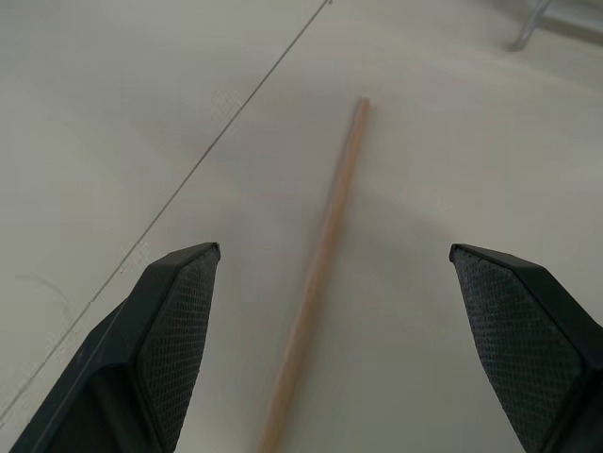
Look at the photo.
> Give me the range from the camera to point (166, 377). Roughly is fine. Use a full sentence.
The estimated depth of point (166, 377) from the camera is 66 millimeters.
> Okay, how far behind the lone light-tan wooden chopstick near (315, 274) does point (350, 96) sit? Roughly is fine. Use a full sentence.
Taking the lone light-tan wooden chopstick near (315, 274) as the reference, point (350, 96) is farther away by 22 millimeters.
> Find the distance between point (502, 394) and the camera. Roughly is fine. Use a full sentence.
As far as I can tell, point (502, 394) is 77 millimeters from the camera.
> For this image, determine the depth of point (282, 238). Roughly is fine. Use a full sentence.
The depth of point (282, 238) is 144 millimeters.
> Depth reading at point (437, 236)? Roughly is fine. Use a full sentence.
Point (437, 236) sits 128 millimeters from the camera.
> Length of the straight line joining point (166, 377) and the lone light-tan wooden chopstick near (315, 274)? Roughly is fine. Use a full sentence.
Measured point to point, point (166, 377) and the lone light-tan wooden chopstick near (315, 274) are 76 millimeters apart.
